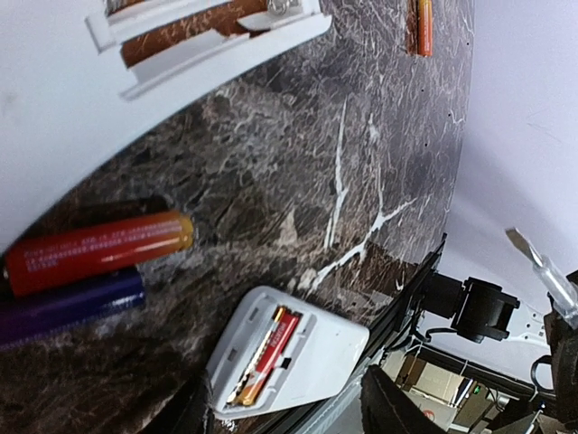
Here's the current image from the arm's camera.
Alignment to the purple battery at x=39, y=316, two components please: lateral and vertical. left: 4.9 cm; up: 5.1 cm
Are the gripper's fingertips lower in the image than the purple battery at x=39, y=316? yes
